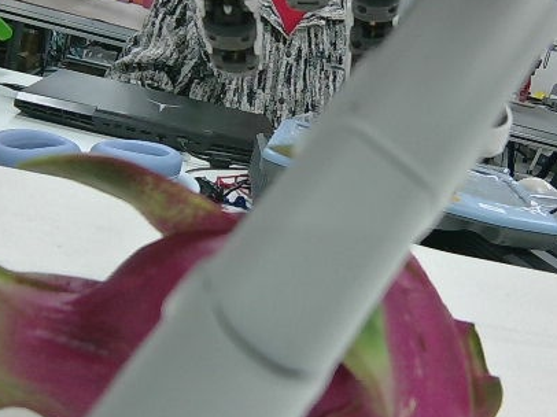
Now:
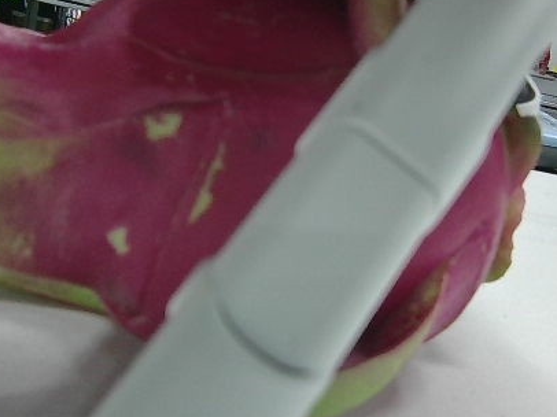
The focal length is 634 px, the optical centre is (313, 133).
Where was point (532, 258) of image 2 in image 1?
hidden
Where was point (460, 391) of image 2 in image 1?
out of view
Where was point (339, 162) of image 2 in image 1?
moved
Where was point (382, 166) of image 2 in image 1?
moved
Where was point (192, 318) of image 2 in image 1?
on the gripper
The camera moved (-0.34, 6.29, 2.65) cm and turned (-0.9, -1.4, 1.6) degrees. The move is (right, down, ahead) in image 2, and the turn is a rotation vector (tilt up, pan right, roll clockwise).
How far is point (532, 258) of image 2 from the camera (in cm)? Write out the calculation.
Same point in image 1: hidden, so can't triangulate
Estimated depth ~ 28.6 cm
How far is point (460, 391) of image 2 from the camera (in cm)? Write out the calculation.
Same point in image 1: out of view, so can't triangulate
Estimated depth ~ 16.9 cm
